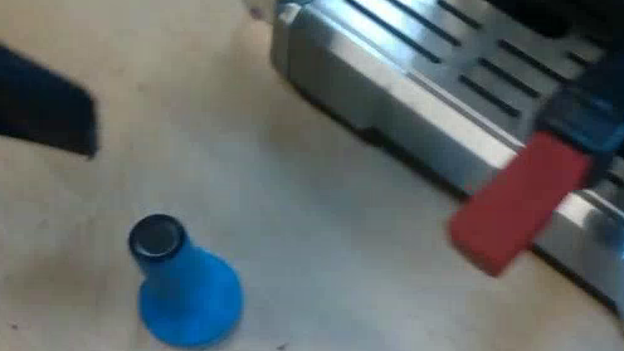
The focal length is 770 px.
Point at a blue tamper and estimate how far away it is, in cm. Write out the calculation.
Pixel: (185, 295)
Opposite edges: (140, 287), (236, 272)
Size in the image = √((236 - 140)² + (287 - 272)²) = 97 px
Physical size ≈ 4.6 cm
Distance from the camera = focal length × physical size / size in the image = 770 × 4.6 / 97 = 36.5 cm
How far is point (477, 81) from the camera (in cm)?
38.0
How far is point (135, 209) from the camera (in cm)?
41.9
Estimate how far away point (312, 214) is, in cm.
41.3
